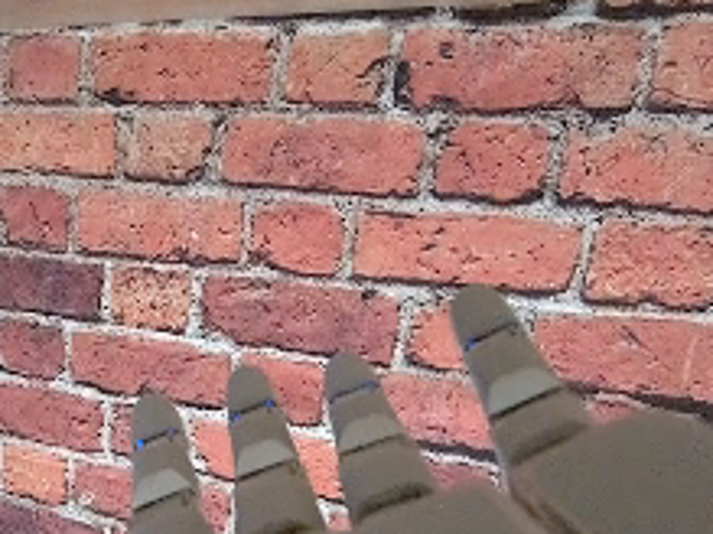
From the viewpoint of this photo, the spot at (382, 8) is 0.66 m away.
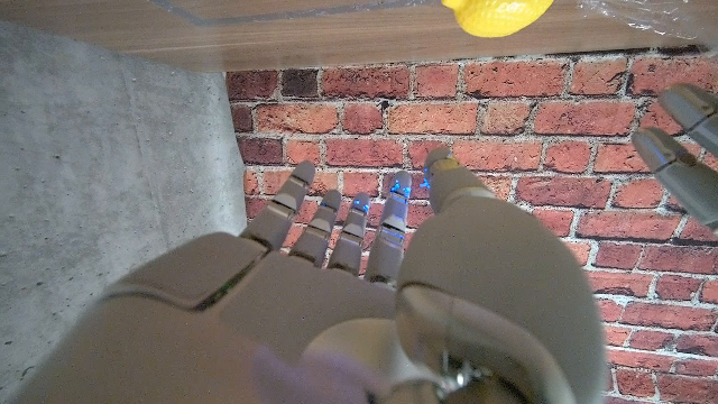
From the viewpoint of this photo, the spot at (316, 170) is 0.60 m away.
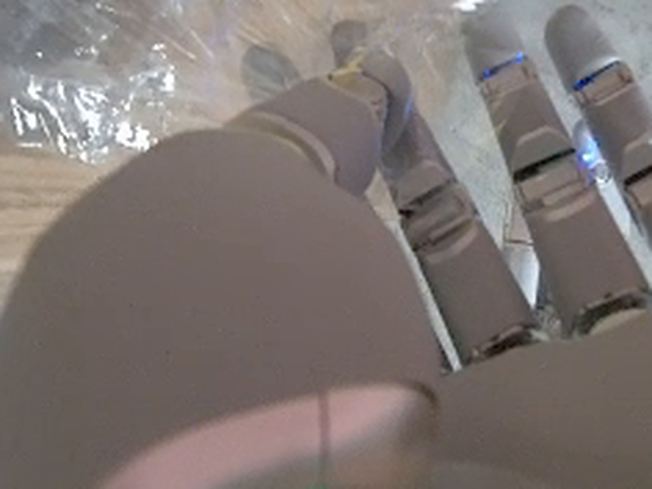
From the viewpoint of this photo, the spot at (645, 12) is 0.71 m away.
